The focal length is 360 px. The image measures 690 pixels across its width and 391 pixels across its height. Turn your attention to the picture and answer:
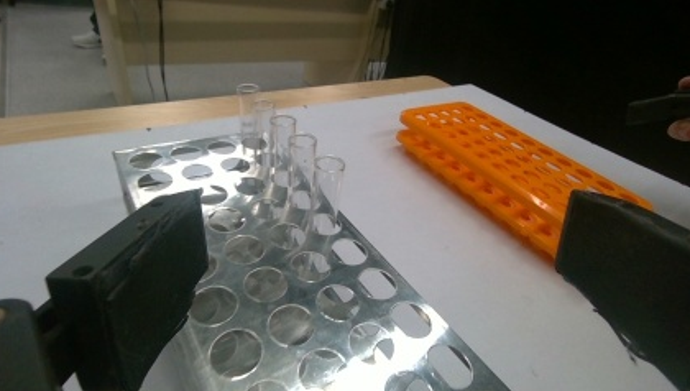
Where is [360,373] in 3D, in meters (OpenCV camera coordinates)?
(0.006, 0.067, 0.134)

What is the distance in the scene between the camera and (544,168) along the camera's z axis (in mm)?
361

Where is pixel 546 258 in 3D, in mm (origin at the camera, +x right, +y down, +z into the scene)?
(185, 58, 326)

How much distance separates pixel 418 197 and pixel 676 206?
0.35m

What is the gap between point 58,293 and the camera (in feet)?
0.18

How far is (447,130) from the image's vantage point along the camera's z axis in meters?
0.40

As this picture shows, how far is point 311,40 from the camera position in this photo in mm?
1727

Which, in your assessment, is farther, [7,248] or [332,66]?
[332,66]

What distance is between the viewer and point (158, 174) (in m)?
0.21

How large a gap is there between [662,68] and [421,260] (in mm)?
1074

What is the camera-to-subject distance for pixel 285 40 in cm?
165.3

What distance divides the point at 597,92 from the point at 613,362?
1.08 metres

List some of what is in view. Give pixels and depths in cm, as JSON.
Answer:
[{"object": "metal rack", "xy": [266, 286], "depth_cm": 15.9}]

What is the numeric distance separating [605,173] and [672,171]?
2.282 ft

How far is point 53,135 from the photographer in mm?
375

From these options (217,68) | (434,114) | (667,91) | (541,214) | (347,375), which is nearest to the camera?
(347,375)

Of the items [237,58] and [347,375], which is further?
[237,58]

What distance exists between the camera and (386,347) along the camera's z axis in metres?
0.15
